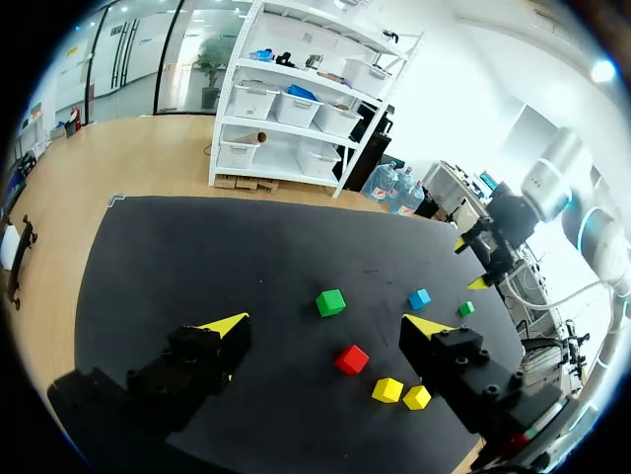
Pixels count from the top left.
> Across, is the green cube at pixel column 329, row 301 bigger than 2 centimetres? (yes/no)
yes
